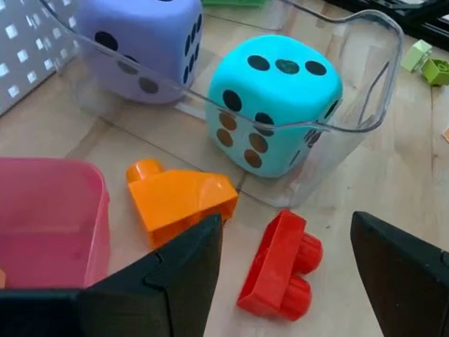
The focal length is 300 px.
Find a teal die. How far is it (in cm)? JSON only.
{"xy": [276, 82], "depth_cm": 20.2}
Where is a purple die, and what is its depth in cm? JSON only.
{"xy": [148, 29], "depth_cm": 21.5}
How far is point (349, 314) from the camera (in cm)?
20.9
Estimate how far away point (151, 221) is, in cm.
18.3
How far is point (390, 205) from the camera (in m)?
0.274
